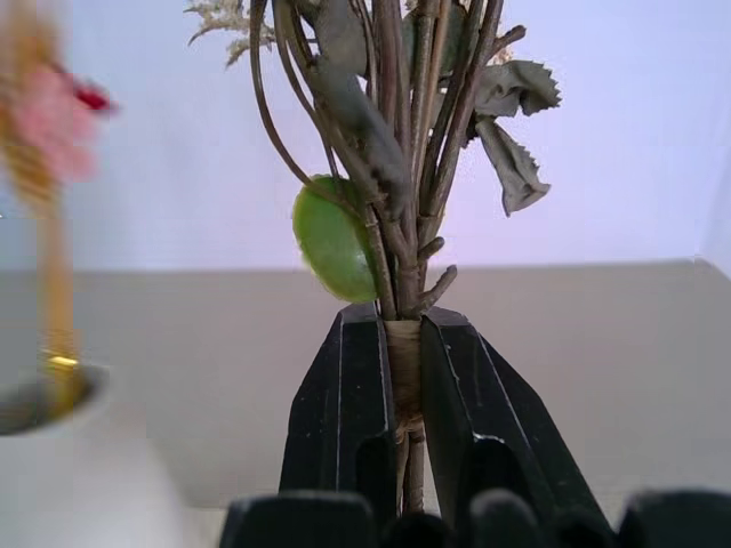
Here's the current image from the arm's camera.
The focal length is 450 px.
Seen from the camera, point (38, 80) lies at a depth of 19.2 centimetres.
Of the two, point (399, 240) and point (520, 438), the farther is point (399, 240).
From the viewpoint of this photo, point (484, 373) is 7.1 centimetres away.
